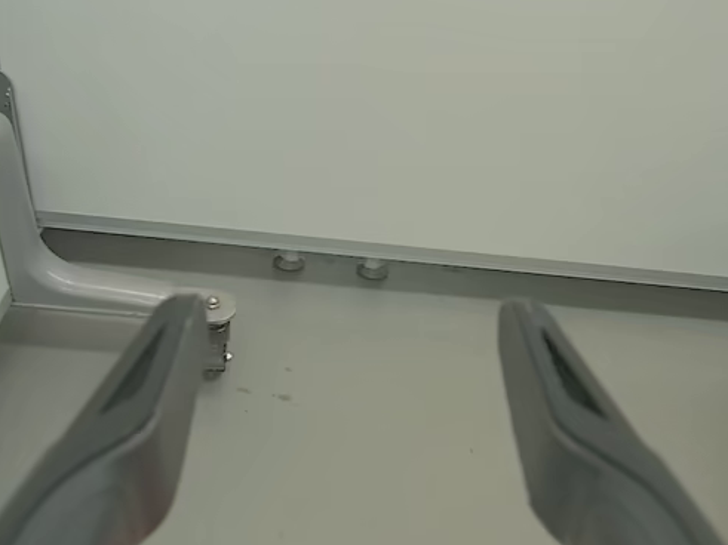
Query: From the camera's point of view, is pixel <246, 485> or pixel <436, 188> farther away?
Result: pixel <436, 188>
Query: Checking: how far is pixel <5, 445> from my camera right now? A rough figure will do. Say it as you would aloud.
Result: twenty-four inches
Query: What distance is pixel <276, 39> from the camera at? A rough figure will do. Say it as you would aloud.
Result: twenty-six inches
Query: Which object has the greater depth, pixel <623, 245> or pixel <396, 48>?
Result: pixel <623, 245>
Query: Give me the depth of pixel <73, 320>. A rough figure will do. Say it as you would aloud.
Result: thirty inches
Query: distance from pixel <276, 39> to pixel <5, 445>? A rough figure will do. Say it as you would aloud.
Result: seventeen inches
